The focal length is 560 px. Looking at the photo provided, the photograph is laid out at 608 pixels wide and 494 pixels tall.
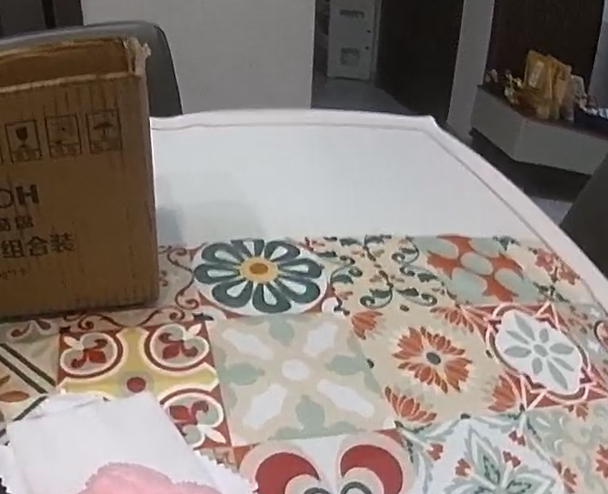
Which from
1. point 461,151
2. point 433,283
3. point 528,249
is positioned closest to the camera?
point 433,283

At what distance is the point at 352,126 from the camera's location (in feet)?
2.253

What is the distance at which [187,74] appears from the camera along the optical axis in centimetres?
144.1

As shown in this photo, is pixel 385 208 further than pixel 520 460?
Yes

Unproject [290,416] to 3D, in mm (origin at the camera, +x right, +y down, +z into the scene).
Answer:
(-6, 89, 288)

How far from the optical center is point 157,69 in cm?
70.0

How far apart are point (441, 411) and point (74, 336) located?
224 mm

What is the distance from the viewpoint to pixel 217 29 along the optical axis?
140.0 centimetres

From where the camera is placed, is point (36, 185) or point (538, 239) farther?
point (538, 239)

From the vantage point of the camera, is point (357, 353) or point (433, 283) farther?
point (433, 283)

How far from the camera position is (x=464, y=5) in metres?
2.604

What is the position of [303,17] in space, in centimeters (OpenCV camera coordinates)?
(3.3, -62.6, 144.3)

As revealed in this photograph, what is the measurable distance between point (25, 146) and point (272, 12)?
4.215 ft

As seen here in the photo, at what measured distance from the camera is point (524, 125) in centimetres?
223.3

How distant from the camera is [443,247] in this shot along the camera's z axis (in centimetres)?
46.3

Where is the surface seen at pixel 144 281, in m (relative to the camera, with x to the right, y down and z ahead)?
(-0.097, 0.020, 0.334)

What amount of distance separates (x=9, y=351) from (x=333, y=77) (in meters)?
3.608

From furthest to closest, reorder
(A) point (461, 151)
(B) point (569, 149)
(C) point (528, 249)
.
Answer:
(B) point (569, 149) → (A) point (461, 151) → (C) point (528, 249)

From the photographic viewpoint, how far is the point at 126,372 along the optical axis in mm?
298

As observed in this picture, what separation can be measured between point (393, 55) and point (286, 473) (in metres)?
3.487

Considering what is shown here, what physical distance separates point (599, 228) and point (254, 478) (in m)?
0.533

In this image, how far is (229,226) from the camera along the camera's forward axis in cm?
44.6

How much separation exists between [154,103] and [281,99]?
89.4 cm
